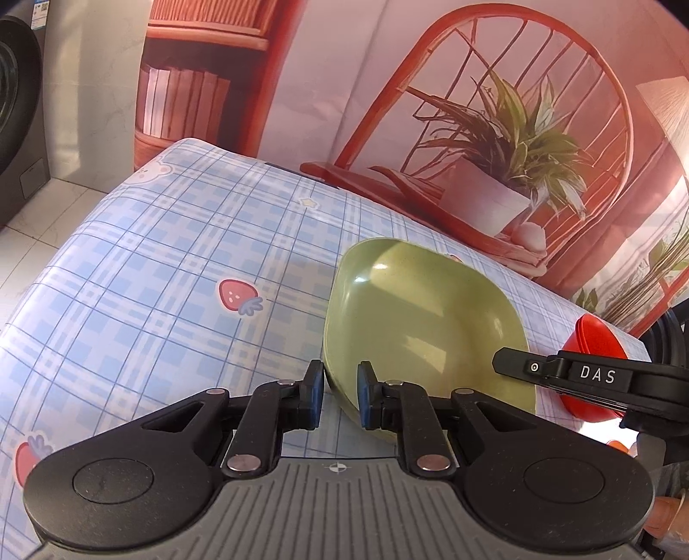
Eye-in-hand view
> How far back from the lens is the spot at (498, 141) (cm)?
35.3 cm.
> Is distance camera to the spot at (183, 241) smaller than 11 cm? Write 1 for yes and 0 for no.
0
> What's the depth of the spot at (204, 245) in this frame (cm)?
21.3 cm.
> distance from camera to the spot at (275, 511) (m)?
0.045 m.
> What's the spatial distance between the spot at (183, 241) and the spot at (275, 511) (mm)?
204 mm.
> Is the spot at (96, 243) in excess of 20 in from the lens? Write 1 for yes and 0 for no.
0
